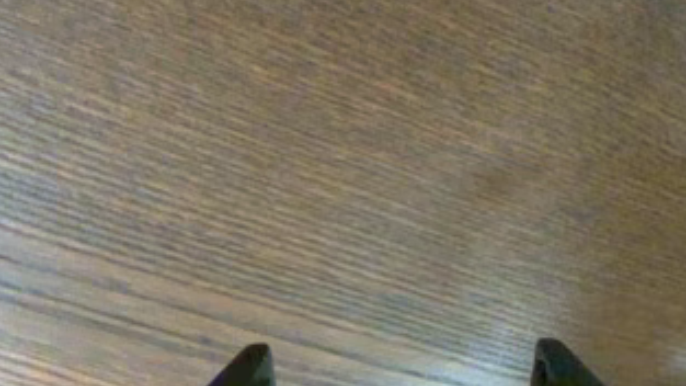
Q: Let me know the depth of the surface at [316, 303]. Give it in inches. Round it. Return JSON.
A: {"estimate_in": 8}
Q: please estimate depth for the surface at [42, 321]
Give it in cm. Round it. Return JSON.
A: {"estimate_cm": 20}
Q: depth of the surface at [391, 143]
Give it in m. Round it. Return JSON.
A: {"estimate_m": 0.19}
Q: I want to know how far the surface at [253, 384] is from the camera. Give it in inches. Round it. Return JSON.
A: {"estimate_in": 3}
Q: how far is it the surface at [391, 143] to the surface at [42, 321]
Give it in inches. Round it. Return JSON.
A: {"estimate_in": 4}
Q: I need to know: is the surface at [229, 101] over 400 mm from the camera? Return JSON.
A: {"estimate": false}
